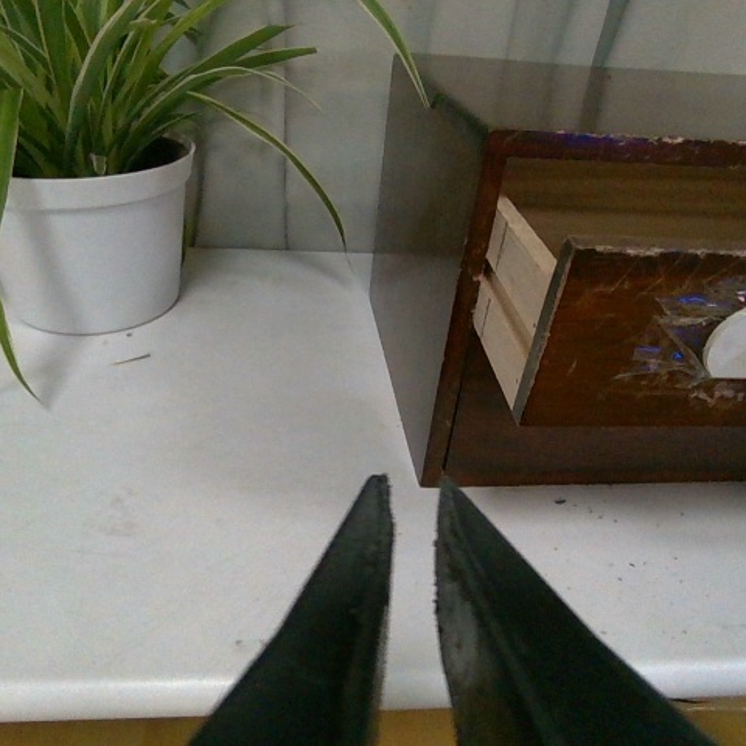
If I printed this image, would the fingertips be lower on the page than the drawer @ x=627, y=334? Yes.
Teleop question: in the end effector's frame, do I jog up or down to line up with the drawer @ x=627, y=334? Down.
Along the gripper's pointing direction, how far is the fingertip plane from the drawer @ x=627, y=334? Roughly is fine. 12 centimeters.
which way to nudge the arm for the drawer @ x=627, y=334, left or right Right.
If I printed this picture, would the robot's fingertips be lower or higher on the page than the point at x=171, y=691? Higher.
